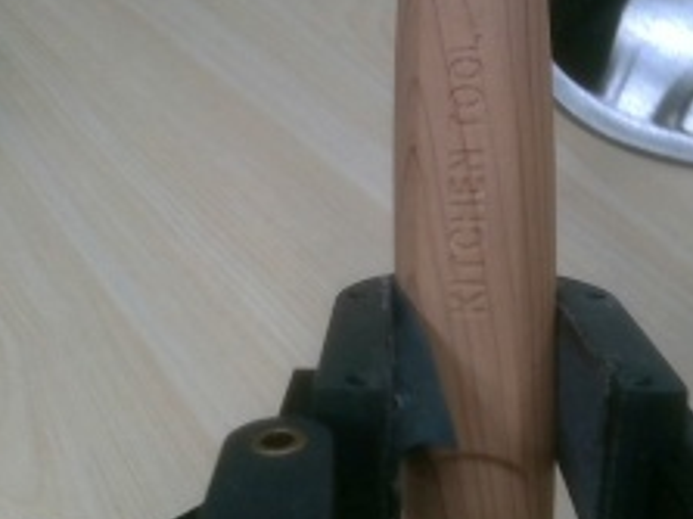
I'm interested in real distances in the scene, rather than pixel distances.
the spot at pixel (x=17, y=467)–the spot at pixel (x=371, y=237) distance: 11.9 centimetres
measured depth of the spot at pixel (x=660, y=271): 16.9 centimetres
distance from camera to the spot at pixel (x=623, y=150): 19.2 centimetres
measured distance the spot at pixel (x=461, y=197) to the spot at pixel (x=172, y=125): 18.7 centimetres
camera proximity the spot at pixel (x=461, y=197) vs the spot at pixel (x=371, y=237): the spot at pixel (x=461, y=197)
